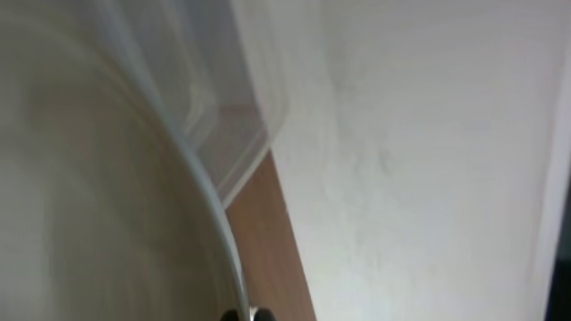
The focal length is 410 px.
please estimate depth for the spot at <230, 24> around 0.531 meters
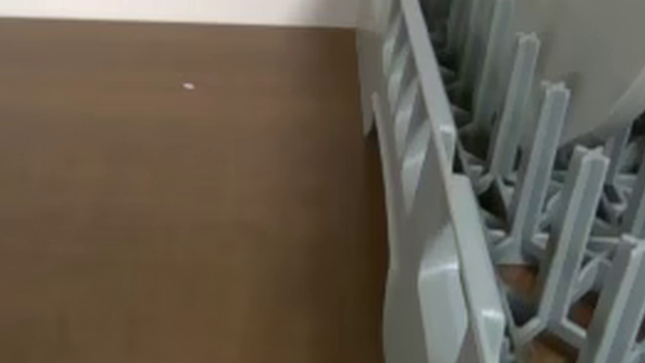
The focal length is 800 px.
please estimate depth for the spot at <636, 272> around 0.245 meters
